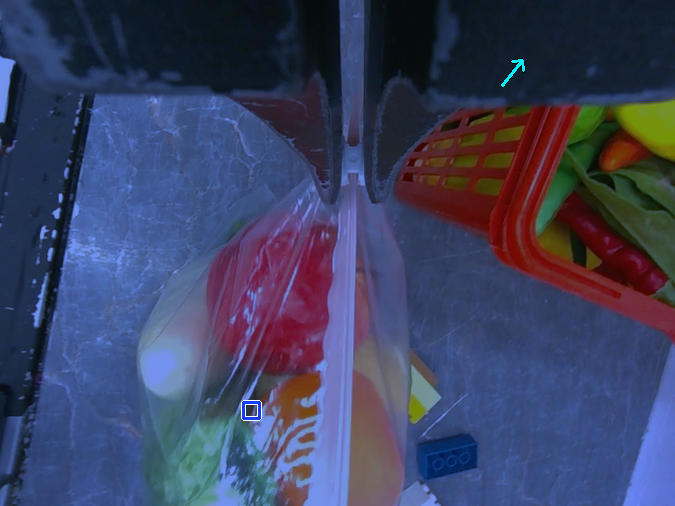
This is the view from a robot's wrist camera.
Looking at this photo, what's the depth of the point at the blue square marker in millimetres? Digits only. 155
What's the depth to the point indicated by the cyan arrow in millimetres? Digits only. 31
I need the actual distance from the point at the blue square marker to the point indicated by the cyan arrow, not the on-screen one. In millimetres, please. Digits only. 147
